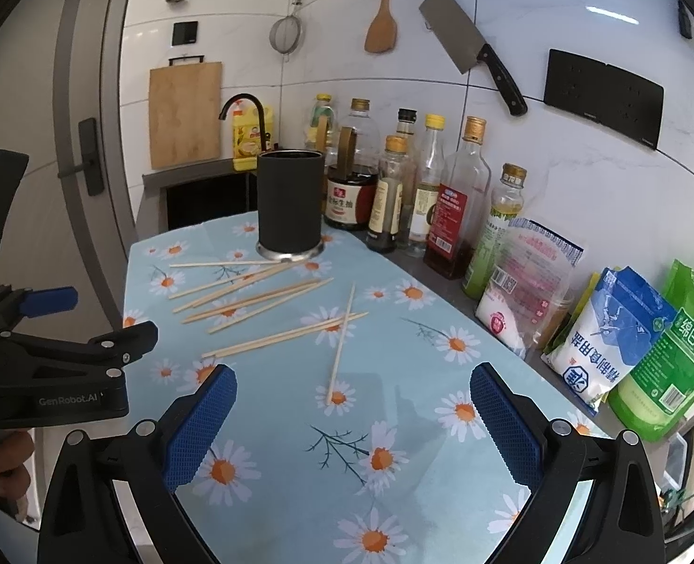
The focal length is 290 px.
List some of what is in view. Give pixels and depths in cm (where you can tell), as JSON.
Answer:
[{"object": "green bag", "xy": [671, 363]}, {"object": "soy sauce bottle", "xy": [348, 198], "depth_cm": 52.8}, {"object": "cleaver", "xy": [454, 29]}, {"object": "blue-white bag", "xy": [605, 339]}]

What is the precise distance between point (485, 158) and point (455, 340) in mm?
281

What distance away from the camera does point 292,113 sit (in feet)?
2.850

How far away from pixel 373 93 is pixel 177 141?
2.209 feet

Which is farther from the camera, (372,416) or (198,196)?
(198,196)

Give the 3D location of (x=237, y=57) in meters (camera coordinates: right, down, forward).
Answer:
(-0.383, -0.782, 0.733)

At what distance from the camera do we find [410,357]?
314 millimetres

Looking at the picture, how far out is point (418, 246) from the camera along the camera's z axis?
490mm

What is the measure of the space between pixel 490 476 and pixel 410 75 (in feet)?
2.040

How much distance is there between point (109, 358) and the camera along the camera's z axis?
97 millimetres

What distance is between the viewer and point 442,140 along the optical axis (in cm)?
40.5

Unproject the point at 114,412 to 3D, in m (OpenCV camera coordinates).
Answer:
(-0.092, 0.051, 0.079)

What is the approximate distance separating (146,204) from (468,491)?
918 mm

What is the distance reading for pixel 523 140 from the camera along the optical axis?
325 mm

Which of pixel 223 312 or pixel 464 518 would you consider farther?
pixel 223 312

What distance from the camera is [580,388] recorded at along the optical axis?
0.249 m

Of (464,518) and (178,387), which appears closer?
(464,518)

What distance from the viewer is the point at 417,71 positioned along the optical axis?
0.429 m
